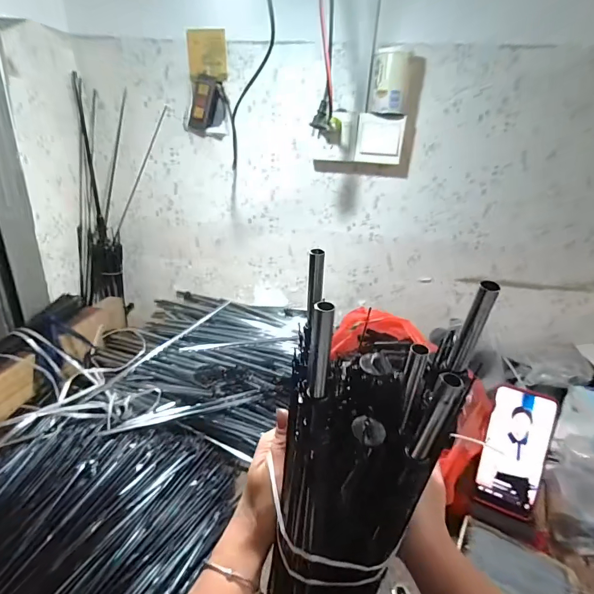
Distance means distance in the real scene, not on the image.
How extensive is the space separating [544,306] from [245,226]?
0.71 m

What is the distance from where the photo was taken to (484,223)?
78.5 cm

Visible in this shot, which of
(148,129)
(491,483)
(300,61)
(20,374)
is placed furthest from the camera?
(148,129)

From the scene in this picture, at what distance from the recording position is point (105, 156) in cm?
83.8

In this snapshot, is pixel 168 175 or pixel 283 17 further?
pixel 168 175

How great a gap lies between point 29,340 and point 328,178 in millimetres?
643

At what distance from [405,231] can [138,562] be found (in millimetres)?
730

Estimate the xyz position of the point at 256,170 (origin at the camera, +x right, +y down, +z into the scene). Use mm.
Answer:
(-86, -272, 801)

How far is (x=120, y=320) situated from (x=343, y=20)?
776mm

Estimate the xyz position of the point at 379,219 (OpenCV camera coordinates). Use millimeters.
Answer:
(180, -169, 811)

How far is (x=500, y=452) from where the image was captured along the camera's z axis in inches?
20.45

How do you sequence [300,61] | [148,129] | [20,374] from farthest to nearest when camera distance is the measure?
[148,129], [300,61], [20,374]

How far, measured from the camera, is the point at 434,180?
756 millimetres

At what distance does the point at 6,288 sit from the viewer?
0.69m

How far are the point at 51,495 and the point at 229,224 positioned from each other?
1.932 ft

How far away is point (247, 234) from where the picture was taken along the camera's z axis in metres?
0.86

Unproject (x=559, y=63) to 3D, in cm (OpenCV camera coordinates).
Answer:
(47.0, -41.9, 66.6)

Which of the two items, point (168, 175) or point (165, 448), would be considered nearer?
point (165, 448)

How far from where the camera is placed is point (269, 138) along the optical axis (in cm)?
77.4

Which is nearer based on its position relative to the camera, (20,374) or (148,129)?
(20,374)

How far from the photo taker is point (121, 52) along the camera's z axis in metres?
0.77

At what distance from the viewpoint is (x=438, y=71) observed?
689mm

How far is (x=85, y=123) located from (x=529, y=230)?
97.4 cm
